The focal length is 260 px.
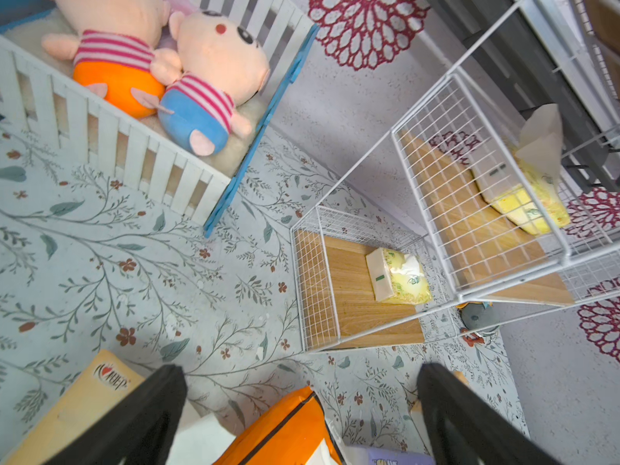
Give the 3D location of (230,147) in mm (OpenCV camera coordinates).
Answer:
(-115, -116, 374)

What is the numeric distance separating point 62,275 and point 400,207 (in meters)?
0.697

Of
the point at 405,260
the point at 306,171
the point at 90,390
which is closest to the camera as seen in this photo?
the point at 90,390

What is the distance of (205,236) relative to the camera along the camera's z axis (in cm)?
36.6

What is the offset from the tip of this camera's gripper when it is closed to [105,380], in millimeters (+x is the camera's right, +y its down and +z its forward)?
(-166, 64, 116)

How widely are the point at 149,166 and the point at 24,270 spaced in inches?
6.02

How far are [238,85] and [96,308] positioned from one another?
288 millimetres

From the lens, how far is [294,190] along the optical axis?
529 mm

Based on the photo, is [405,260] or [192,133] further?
[405,260]

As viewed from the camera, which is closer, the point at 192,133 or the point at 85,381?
the point at 85,381

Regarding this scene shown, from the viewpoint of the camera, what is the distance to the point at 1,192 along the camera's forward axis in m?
0.267

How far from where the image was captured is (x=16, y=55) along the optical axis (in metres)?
0.228

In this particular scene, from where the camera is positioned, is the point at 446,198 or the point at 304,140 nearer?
the point at 446,198

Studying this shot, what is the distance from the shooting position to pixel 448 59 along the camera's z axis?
1.548 ft

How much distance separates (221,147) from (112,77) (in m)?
0.127

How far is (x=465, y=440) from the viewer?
7.1 centimetres

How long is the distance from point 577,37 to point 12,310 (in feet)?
2.502

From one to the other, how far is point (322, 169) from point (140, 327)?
1.502ft

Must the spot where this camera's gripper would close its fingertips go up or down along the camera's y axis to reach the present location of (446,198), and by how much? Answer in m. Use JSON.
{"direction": "up", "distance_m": 0.084}

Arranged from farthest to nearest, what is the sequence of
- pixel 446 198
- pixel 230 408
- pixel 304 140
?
pixel 304 140
pixel 230 408
pixel 446 198

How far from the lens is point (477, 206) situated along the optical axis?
0.321 meters

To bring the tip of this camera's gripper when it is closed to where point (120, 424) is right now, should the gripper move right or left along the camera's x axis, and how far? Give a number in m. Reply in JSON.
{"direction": "left", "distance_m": 0.047}

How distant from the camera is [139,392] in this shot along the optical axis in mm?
76

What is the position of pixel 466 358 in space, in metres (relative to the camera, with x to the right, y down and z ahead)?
(0.361, 0.272, 0.605)

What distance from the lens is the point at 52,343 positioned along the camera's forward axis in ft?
0.797

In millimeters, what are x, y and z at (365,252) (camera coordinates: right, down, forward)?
(117, 39, 554)

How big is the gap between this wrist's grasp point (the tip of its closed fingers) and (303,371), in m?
0.307
